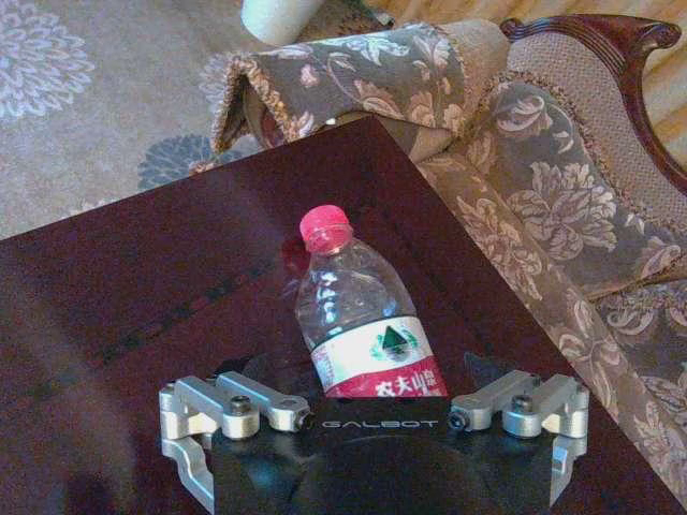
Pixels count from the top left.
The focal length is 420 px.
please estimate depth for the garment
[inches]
I don't see the garment anywhere in the frame.

I want to know how far pixel (216, 21) is from the camera. [inches]
The depth is 63.6 inches.

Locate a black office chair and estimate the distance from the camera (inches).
I don't see a black office chair.

Depth-wise, which is further back, pixel (55, 413) or pixel (531, 273)?
Probably pixel (531, 273).

